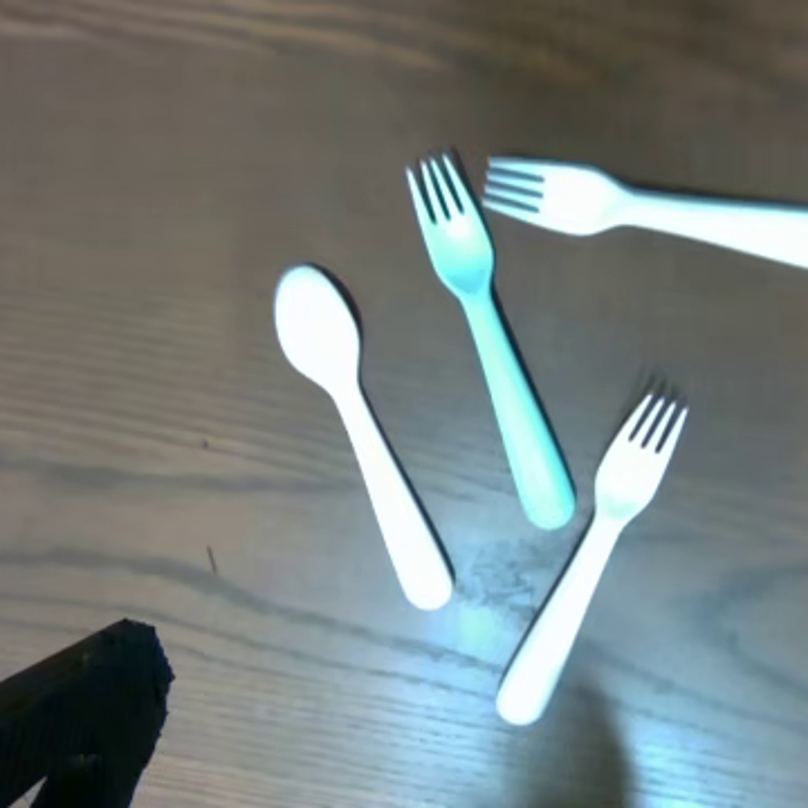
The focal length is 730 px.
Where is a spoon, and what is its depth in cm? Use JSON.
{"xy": [319, 335], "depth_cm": 31.5}
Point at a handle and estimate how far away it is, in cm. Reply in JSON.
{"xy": [539, 470], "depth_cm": 31.0}
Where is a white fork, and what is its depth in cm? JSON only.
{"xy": [564, 198], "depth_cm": 29.9}
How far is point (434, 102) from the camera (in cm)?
30.2
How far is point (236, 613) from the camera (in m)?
0.338
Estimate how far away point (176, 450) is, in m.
0.331
